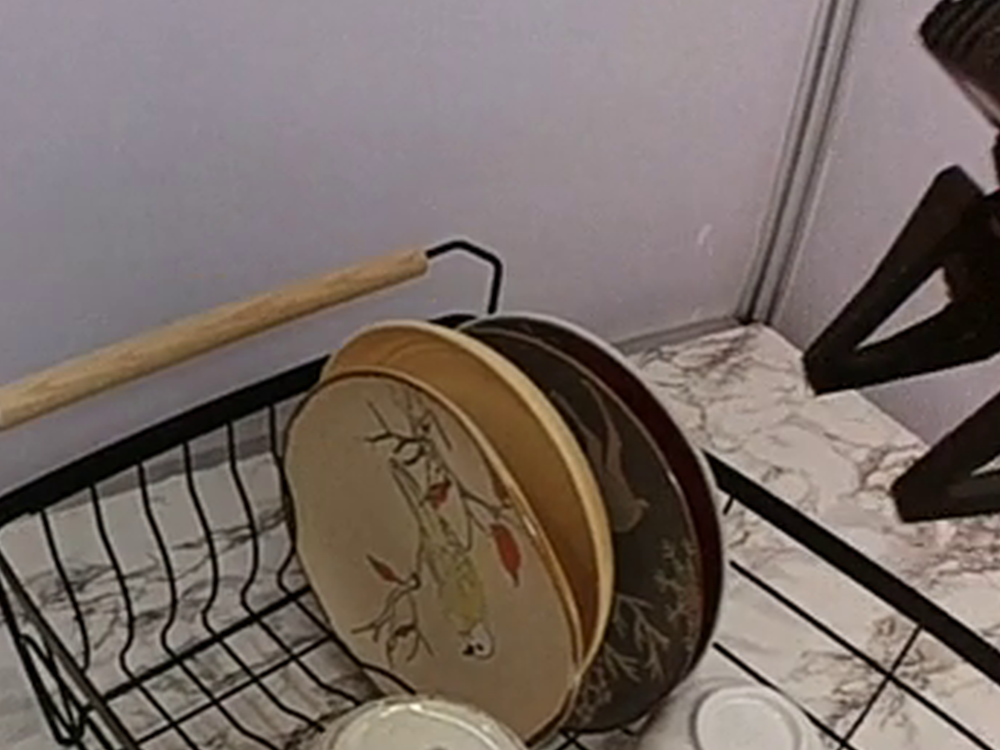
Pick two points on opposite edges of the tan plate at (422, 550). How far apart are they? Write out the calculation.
Real span ≈ 19.2 cm
Edge pixels: (326, 382), (531, 741)
Span in pixels = √((531 − 326)² + (741 − 382)²) = 413 px
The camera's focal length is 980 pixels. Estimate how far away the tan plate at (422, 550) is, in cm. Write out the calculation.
Distance = focal length × real span / span in pixels = 980 × 19.2 / 413 = 45.6 cm
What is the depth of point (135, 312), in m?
0.613
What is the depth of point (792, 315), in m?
0.930
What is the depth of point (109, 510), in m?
0.640
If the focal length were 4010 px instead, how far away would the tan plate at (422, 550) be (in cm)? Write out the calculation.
Distance = focal length × real span / span in pixels = 4010 × 19.2 / 413 = 186.4 cm
